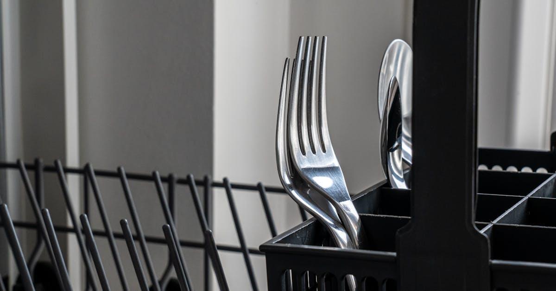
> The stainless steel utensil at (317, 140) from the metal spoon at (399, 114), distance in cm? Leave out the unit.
6.3
